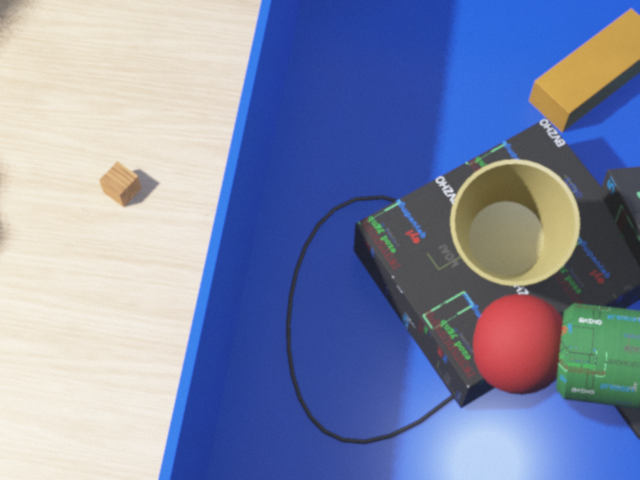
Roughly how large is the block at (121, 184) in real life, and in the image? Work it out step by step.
Real size ≈ 2.9 cm
Endpoints: (107, 172), (133, 195)
Size in the image = sqrt((133 - 107)^2 + (195 - 172)^2) = 35 px
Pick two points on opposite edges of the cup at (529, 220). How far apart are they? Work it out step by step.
Real size ≈ 9.0 cm
Endpoints: (451, 228), (578, 216)
Size in the image = sqrt((578 - 451)^2 + (228 - 216)^2) = 128 px
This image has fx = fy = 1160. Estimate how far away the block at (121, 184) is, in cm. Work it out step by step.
Depth = focal length * real size / size in the image = 1160 * 2.9 / 35 = 96.1 cm
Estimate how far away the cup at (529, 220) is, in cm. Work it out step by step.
Depth = focal length * real size / size in the image = 1160 * 9.0 / 128 = 81.6 cm
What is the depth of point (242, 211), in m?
0.887
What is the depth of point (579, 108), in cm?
100.3
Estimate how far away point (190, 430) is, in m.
0.783
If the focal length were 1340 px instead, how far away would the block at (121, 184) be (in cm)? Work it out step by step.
Depth = focal length * real size / size in the image = 1340 * 2.9 / 35 = 111.0 cm
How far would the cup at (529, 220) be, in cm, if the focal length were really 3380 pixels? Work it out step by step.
Depth = focal length * real size / size in the image = 3380 * 9.0 / 128 = 237.7 cm
